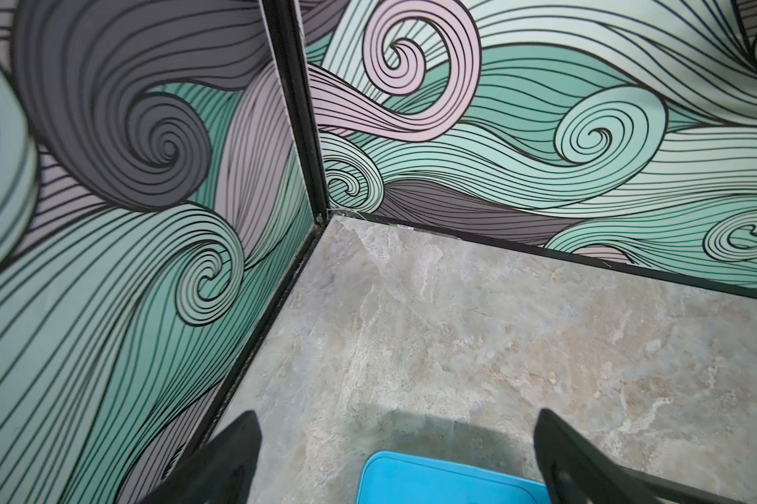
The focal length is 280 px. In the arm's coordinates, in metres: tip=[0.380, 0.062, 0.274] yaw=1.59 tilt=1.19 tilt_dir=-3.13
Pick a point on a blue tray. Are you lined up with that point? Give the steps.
Blue tray: pixel (401, 478)
Where the gripper would land if lowered straight down: (388, 496)
Offset right in the image ≈ 0.013 m
Offset up in the image ≈ 0.014 m
Image right, in the arm's axes = (cos(yaw), sin(yaw)) = (cos(1.59), sin(1.59)) = (-0.019, 1.000)
Image up, in the arm's axes = (-sin(yaw), cos(yaw)) = (-1.000, -0.019)
Move = offset right × image right + offset up × image up = 0.013 × (-0.019, 1.000) + 0.014 × (-1.000, -0.019) = (-0.014, 0.013) m
Target = tip + move = (0.380, 0.062) + (-0.014, 0.013) = (0.366, 0.075) m
Length of the move = √((-0.014)² + 0.013²) = 0.019 m
Lined up (within 0.02 m)? 0.019 < 0.02, so yes
